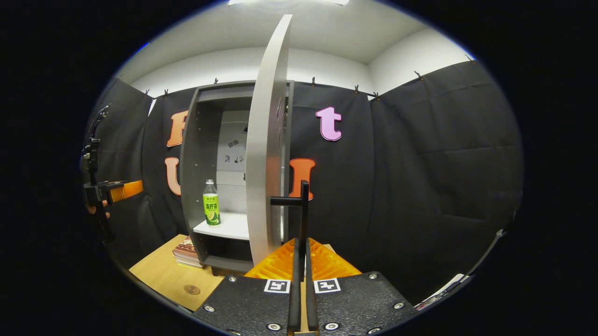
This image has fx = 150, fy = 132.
true distance the spot at 350,192 to the spot at 357,120	676 mm
depth to the spot at 357,120	1117 mm
the spot at 338,155 range from camera	1065 mm
